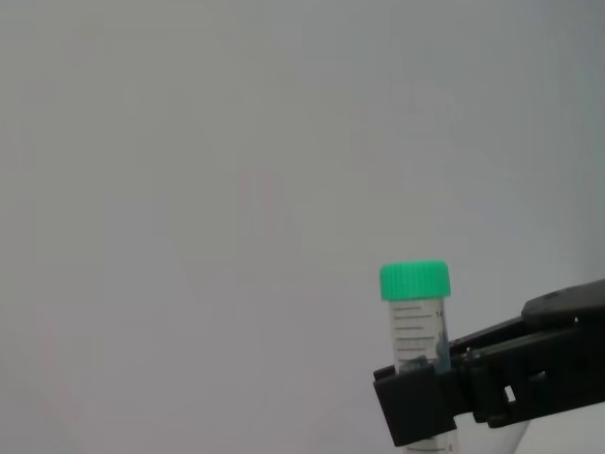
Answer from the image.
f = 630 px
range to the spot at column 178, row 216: 40.4 cm.
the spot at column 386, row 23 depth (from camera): 55.8 cm.
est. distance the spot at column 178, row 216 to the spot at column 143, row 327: 7.4 cm.
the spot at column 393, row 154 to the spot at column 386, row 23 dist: 12.0 cm.
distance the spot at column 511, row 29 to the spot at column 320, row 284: 38.7 cm.
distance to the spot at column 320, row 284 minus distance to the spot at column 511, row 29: -21.1 cm.
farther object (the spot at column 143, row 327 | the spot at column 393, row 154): The spot at column 393, row 154.
